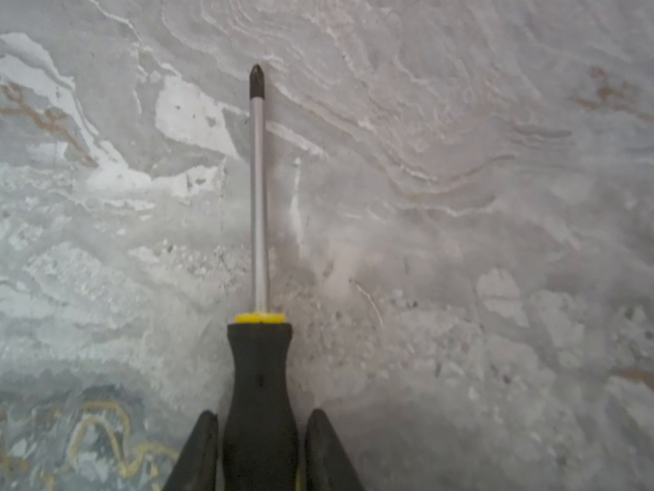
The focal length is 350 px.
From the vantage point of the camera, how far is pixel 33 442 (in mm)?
91

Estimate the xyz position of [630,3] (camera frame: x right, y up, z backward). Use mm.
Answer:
(98, 75, -134)

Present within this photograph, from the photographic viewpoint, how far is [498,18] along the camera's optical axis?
0.421 ft

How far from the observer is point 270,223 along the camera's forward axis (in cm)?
10.9

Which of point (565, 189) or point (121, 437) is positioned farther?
point (565, 189)

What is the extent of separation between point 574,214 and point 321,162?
3.03 inches

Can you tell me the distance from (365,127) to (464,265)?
50mm

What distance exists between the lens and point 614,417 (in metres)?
0.112

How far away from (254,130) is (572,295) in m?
0.105

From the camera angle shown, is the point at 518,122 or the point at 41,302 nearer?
the point at 41,302

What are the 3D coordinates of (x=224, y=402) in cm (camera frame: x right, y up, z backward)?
(-3.1, -4.3, -9.9)

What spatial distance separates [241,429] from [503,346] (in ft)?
0.252

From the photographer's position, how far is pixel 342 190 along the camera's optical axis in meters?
0.113

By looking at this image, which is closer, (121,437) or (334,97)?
(121,437)

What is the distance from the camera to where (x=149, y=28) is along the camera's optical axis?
0.114 m

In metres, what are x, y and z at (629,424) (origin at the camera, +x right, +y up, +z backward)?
(0.079, -0.044, -0.112)

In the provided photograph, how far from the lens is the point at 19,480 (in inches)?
3.50

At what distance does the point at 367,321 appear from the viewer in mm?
108

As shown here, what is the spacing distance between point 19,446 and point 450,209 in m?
0.147

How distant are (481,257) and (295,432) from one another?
72mm

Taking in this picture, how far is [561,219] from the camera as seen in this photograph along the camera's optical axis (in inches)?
4.70
